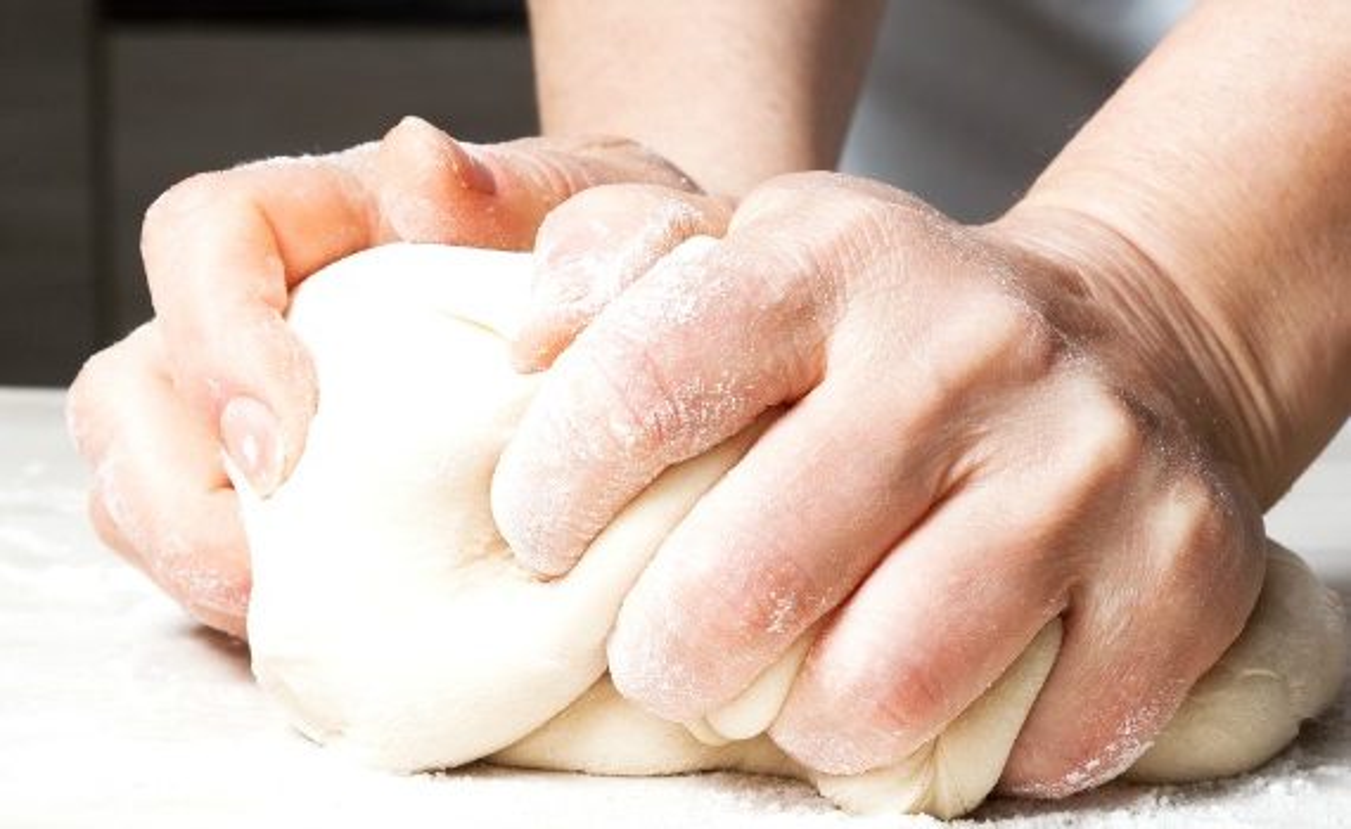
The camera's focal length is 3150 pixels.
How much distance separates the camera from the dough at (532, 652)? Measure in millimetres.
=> 488 mm.
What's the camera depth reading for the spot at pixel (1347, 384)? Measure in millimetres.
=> 559 mm.
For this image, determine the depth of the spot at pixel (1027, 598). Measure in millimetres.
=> 471 mm.
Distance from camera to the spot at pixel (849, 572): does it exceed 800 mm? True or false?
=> False.
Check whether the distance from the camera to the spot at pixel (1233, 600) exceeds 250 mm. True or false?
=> True.
